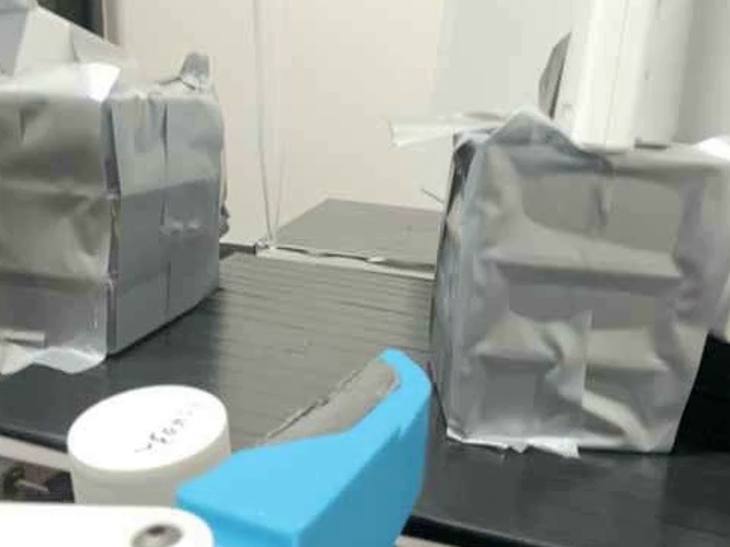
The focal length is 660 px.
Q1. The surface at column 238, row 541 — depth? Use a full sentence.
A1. The surface at column 238, row 541 has a depth from the camera of 2.8 inches.

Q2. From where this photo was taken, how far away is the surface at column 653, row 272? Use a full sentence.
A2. Measured from the camera, the surface at column 653, row 272 is 9.2 inches away.

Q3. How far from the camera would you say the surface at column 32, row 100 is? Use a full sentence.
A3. From the viewpoint of this photo, the surface at column 32, row 100 is 10.6 inches away.

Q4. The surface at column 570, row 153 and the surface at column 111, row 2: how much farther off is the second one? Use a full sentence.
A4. In this image, the surface at column 111, row 2 is behind the surface at column 570, row 153 by roughly 35.5 inches.

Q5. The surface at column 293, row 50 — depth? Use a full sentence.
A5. The z-distance from the camera to the surface at column 293, row 50 is 41.5 inches.

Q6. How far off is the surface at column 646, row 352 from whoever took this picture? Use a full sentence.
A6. From where the picture was taken, the surface at column 646, row 352 is about 9.5 inches away.

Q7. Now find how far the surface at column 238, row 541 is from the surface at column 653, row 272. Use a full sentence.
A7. The distance separating the surface at column 653, row 272 and the surface at column 238, row 541 is roughly 7.9 inches.

